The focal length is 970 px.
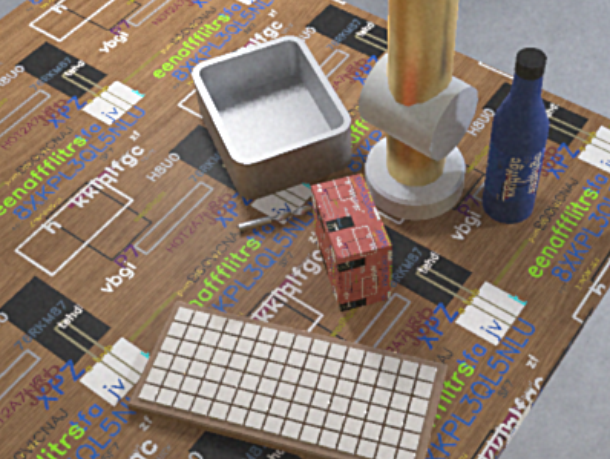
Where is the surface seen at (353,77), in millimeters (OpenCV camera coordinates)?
(64, -200, 1277)

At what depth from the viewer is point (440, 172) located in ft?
3.659

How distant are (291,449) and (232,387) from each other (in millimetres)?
91

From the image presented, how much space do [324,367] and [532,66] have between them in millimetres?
367

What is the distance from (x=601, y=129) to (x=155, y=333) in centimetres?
59.6

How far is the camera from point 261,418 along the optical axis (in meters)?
0.969

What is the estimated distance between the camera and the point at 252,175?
3.694 ft

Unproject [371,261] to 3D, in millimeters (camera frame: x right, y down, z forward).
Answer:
(68, 33, 998)

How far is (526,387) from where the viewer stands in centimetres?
99.0

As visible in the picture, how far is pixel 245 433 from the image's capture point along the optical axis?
96.4 centimetres

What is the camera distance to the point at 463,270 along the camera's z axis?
3.546 feet

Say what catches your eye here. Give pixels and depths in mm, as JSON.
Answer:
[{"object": "keyboard", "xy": [293, 392], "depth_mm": 987}, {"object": "box", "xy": [351, 241], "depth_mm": 991}, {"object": "bottle", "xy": [517, 143], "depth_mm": 1008}, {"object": "bin", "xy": [273, 115], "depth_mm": 1238}]

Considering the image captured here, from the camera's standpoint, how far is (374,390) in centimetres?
98.3

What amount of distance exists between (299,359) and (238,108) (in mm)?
387

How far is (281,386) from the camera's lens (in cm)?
98.9
